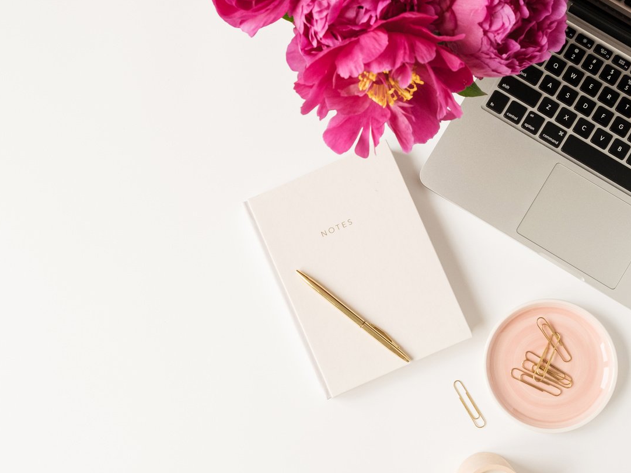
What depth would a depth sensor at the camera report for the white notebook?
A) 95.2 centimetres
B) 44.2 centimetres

A

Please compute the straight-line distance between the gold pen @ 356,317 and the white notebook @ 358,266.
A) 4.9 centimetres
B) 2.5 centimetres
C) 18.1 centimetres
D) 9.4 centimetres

A

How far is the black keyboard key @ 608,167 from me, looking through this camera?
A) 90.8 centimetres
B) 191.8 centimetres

A

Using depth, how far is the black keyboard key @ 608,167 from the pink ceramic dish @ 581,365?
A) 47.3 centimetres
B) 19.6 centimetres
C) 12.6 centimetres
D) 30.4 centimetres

B

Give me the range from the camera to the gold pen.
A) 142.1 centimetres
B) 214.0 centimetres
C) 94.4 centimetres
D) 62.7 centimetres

C

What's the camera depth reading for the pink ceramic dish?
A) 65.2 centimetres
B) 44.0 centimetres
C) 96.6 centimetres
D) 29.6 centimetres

C

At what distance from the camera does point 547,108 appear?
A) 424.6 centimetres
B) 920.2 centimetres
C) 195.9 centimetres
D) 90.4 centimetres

D

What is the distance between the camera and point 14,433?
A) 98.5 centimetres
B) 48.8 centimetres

A

